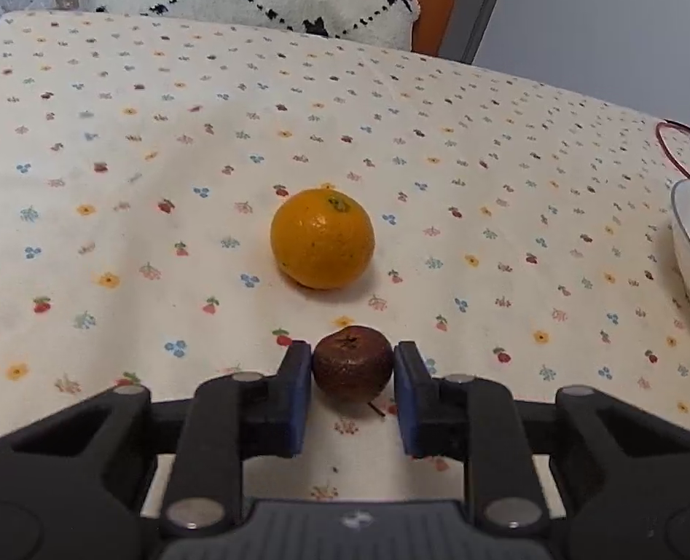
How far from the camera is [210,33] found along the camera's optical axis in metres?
0.376

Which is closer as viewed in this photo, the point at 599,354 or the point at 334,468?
the point at 334,468

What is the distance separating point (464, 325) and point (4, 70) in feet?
0.988

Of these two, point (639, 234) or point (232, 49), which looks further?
point (232, 49)

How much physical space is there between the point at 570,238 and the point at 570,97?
0.944ft

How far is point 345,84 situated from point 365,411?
0.849 ft

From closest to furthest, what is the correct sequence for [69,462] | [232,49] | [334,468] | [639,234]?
1. [69,462]
2. [334,468]
3. [639,234]
4. [232,49]

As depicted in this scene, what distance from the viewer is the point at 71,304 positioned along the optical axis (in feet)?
0.560

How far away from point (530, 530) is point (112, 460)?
0.060 metres

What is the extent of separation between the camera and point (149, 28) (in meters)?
0.360

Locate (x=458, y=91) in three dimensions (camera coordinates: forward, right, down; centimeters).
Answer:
(41.5, 9.3, -15.2)

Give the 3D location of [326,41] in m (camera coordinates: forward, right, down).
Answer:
(0.421, -0.017, -0.199)

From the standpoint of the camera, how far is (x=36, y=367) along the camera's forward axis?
149 millimetres

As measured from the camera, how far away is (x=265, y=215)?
0.772ft

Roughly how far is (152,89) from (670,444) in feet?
1.010

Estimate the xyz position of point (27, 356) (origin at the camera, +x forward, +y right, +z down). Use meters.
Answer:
(0.151, -0.101, 0.027)

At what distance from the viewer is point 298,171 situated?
0.266 m

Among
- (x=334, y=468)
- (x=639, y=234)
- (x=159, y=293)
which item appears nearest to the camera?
(x=334, y=468)

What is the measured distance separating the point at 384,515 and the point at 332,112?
293mm

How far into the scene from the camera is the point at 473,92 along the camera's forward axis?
419mm

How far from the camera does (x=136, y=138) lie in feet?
0.828

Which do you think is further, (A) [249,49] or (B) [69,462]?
(A) [249,49]

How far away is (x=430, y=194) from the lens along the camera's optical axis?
0.283m
